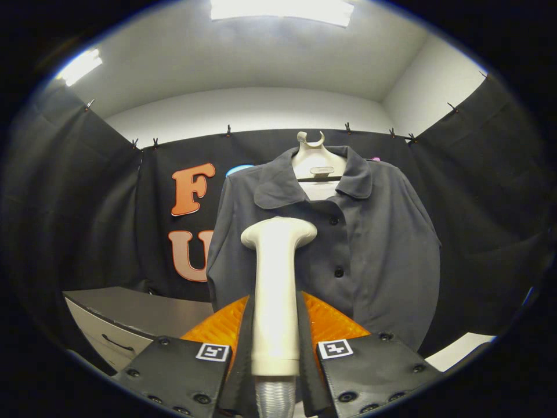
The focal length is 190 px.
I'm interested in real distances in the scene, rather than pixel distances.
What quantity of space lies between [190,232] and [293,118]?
1524mm

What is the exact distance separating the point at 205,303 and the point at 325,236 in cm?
48.7

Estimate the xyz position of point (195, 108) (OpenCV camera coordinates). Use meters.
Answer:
(-0.897, -1.279, 1.660)

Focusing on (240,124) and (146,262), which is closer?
(146,262)

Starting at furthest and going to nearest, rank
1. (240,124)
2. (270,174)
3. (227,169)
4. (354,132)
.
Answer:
(240,124)
(354,132)
(227,169)
(270,174)

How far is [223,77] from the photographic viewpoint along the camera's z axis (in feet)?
5.31

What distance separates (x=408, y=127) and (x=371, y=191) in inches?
82.84

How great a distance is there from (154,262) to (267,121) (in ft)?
5.37

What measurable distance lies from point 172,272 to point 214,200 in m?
0.53

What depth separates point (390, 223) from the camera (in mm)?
319

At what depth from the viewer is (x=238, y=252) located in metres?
0.30

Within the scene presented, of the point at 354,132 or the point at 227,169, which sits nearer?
the point at 227,169

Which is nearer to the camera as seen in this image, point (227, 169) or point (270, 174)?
point (270, 174)

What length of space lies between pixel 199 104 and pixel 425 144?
2.24 metres

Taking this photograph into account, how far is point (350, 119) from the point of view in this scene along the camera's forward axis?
1.79 meters

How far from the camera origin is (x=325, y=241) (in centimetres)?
30.0

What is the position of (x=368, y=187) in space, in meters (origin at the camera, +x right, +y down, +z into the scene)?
(0.175, -0.049, 0.341)

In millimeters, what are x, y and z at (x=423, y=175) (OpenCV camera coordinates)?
(1073, -297, 1089)

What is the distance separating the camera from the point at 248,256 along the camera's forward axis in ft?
0.98

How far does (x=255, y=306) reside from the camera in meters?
0.12

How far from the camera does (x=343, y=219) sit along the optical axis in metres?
0.30

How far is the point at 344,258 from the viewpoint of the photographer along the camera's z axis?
28.4 cm

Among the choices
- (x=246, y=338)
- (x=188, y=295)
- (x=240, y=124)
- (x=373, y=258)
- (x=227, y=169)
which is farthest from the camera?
(x=240, y=124)
